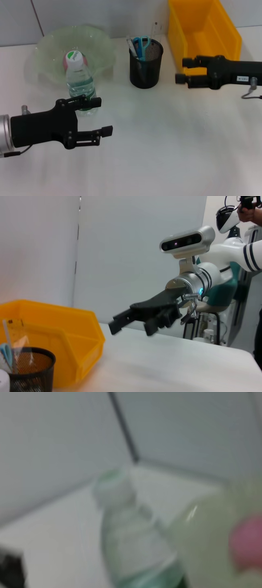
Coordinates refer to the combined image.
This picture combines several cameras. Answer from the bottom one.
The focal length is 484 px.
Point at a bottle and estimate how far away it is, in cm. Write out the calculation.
Location: (142, 568)
Endpoints: (106, 569), (167, 541)
Size in the image = sqrt((167 - 106)^2 + (569 - 541)^2) = 67 px
Actual size: about 5.2 cm
Depth = focal length * actual size / size in the image = 484 * 5.2 / 67 = 37.6 cm
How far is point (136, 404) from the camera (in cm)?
87.9
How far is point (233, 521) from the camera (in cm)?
56.6
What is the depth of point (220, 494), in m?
0.585
